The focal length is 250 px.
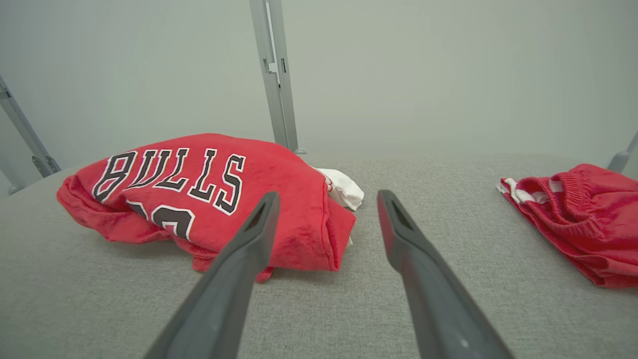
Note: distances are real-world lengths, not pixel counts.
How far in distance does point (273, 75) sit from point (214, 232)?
0.57m

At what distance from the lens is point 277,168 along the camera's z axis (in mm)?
246

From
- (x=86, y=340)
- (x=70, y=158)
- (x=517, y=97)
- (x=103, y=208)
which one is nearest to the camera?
(x=86, y=340)

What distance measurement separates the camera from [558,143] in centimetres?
66.3

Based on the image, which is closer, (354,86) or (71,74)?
(354,86)

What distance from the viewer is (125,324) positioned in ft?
0.64

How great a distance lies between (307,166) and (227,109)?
1.958ft

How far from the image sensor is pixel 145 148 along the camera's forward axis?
27.6cm

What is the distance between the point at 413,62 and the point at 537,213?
0.49 metres

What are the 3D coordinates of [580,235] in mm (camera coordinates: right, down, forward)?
(228, 49, 202)

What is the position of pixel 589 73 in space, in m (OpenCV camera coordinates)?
(0.675, -0.262, 0.567)

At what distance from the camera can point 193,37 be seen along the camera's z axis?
65.7cm

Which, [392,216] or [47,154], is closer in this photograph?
[392,216]

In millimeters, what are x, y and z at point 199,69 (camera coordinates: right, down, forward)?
(-340, -314, 700)

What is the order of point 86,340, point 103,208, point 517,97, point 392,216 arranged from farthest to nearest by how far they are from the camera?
point 517,97 → point 103,208 → point 86,340 → point 392,216

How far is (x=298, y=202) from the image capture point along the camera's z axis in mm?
212

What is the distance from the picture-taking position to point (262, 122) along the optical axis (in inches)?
29.78

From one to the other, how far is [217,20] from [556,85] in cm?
88.2

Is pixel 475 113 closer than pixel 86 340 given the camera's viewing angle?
No

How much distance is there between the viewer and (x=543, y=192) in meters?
0.27

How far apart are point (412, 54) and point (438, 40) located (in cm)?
6.5

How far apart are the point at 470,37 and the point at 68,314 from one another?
2.715 feet

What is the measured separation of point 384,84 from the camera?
0.65 metres
